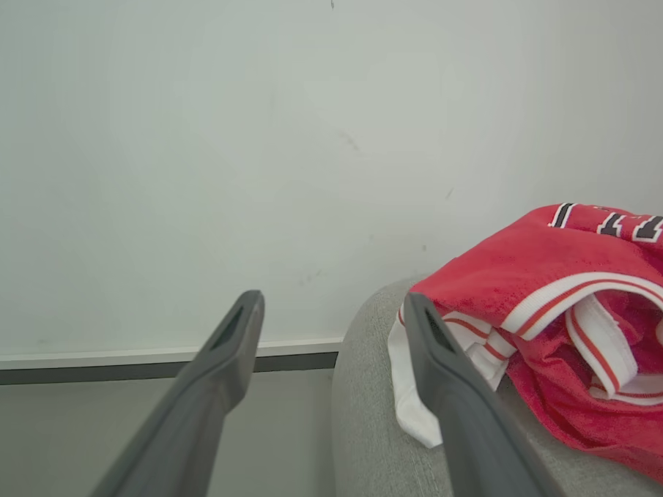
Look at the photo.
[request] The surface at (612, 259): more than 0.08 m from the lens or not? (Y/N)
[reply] Y
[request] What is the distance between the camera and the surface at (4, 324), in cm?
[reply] The surface at (4, 324) sits about 60.7 cm away.
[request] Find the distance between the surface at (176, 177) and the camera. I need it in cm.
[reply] It's 52.6 cm away.
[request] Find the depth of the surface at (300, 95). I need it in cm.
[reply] It's about 49.1 cm away.
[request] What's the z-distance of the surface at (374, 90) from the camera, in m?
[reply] That's 0.493 m.
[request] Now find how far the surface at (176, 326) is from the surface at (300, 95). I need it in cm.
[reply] roughly 43.5 cm
